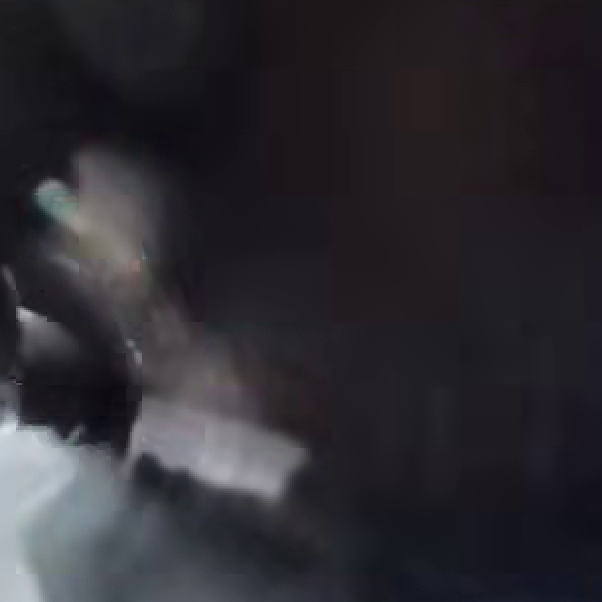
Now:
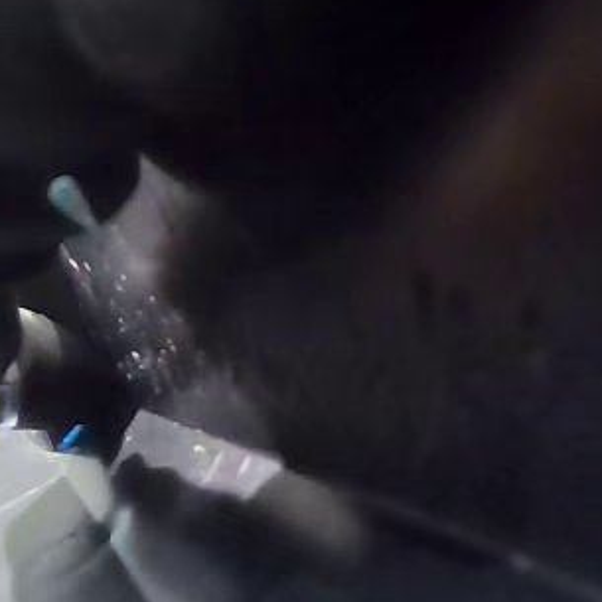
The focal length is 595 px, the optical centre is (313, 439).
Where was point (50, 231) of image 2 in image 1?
on the gripper
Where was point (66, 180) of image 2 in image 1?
on the gripper
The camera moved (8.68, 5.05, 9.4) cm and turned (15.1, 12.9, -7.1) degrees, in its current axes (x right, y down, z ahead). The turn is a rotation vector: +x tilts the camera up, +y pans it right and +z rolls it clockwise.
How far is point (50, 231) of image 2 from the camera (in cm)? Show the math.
In image 1: it moves with the camera, so can't triangulate
Estimated depth ~ 6.4 cm
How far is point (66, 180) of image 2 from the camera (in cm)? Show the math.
In image 1: it moves with the camera, so can't triangulate
Estimated depth ~ 5.9 cm
